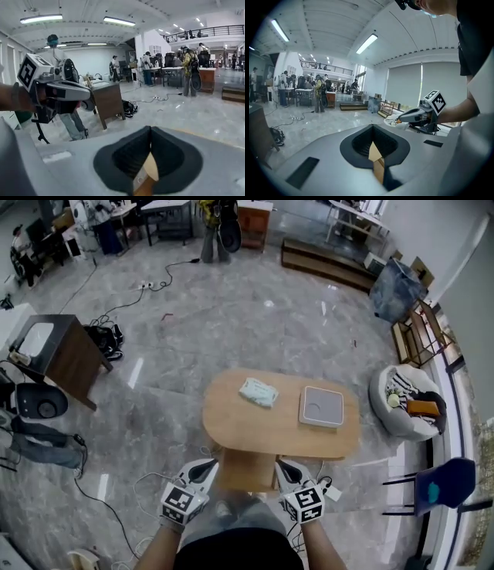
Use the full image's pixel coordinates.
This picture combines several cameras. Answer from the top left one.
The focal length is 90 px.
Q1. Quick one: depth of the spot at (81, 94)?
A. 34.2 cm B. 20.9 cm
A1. B

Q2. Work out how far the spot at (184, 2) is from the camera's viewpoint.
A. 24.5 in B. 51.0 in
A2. B

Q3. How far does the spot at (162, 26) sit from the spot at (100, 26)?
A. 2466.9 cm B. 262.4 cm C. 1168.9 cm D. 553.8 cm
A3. B

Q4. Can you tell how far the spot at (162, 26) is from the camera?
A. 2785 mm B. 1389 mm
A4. A

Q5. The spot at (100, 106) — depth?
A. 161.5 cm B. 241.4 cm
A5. A

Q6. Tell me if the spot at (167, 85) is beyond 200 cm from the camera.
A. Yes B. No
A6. A

